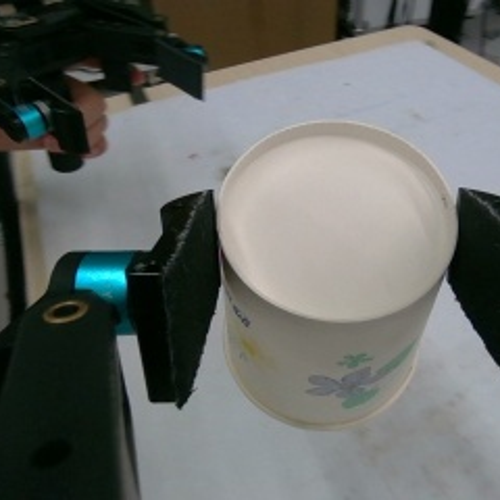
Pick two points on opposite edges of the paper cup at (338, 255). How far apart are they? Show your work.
True size ≈ 8.4 cm
Opposite edges: (338, 123), (338, 428)
Size in the image = 428 - 123 = 305 px
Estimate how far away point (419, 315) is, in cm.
9.9
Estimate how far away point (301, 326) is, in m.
0.091
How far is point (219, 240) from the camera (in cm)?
10.2
